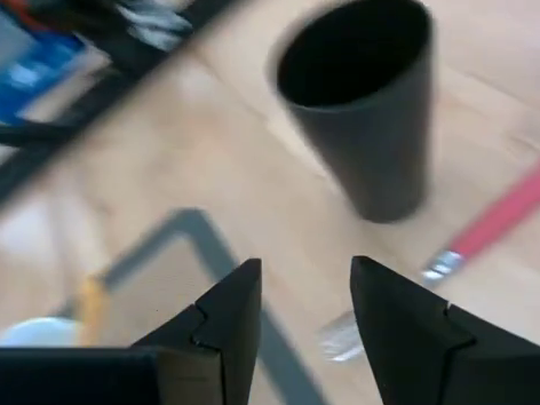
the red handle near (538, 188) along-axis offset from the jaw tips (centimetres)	12.1
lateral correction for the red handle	right
